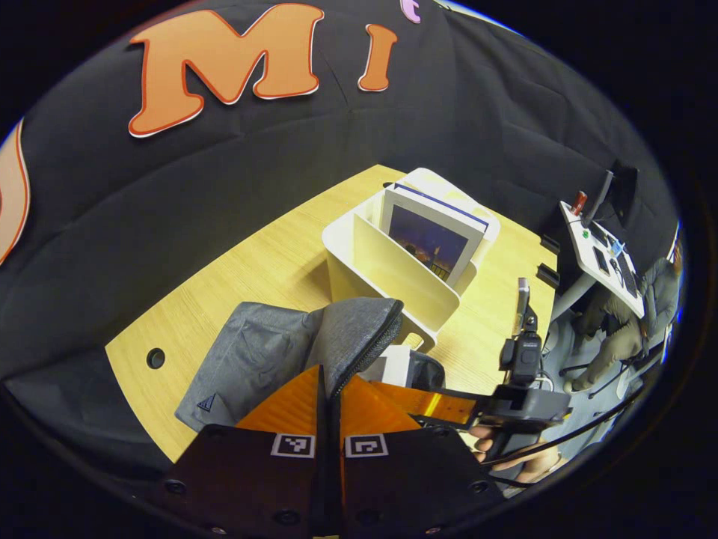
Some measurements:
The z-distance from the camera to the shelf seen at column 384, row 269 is 46.8 centimeters.
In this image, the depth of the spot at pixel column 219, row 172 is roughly 37.3 centimeters.
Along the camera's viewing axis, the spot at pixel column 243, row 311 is 42.3 centimeters out.
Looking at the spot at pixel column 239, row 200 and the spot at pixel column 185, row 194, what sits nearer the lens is the spot at pixel column 185, row 194.
